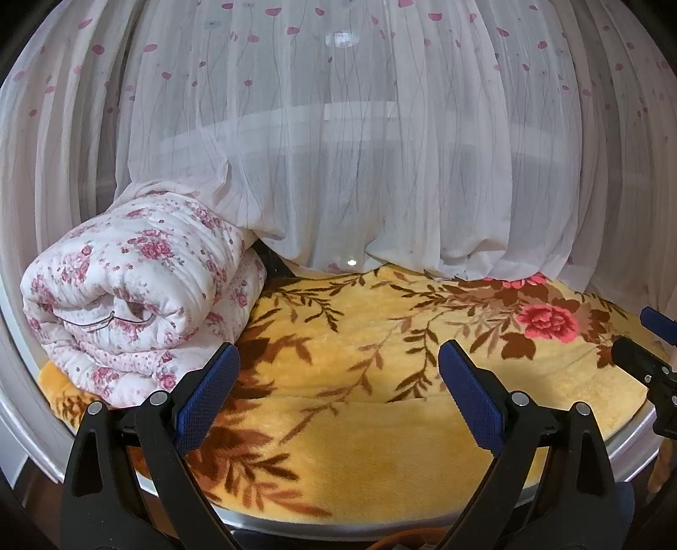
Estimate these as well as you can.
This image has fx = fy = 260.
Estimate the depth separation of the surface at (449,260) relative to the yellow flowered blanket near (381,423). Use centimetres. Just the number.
42.9
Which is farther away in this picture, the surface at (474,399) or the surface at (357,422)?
surface at (357,422)
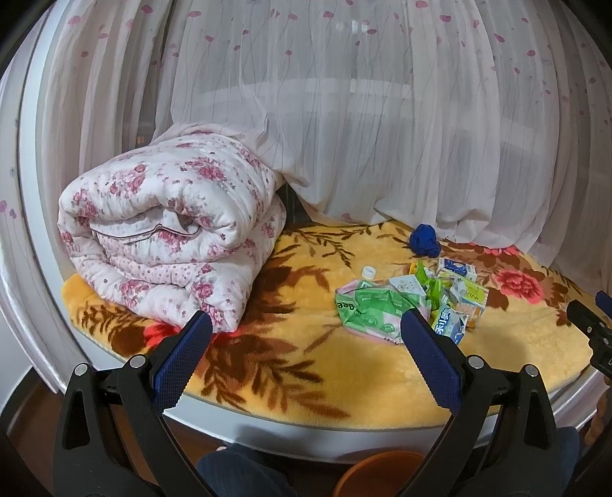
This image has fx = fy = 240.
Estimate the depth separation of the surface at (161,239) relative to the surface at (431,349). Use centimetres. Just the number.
27.7
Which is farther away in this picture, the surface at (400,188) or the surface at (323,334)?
surface at (400,188)
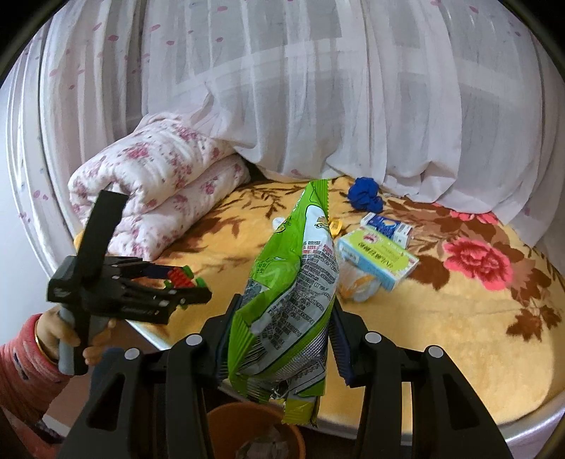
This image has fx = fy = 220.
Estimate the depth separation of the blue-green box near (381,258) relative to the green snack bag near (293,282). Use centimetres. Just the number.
26.0
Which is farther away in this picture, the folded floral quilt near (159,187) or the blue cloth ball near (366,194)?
blue cloth ball
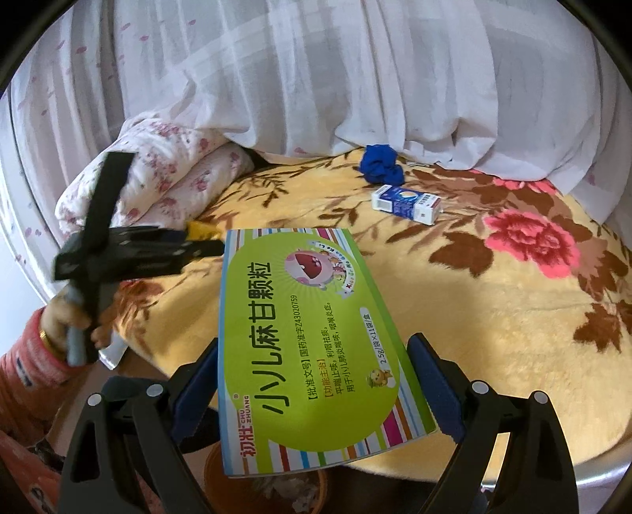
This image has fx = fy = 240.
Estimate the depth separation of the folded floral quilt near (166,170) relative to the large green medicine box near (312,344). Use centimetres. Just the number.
33.4
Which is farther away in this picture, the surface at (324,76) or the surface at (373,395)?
surface at (324,76)
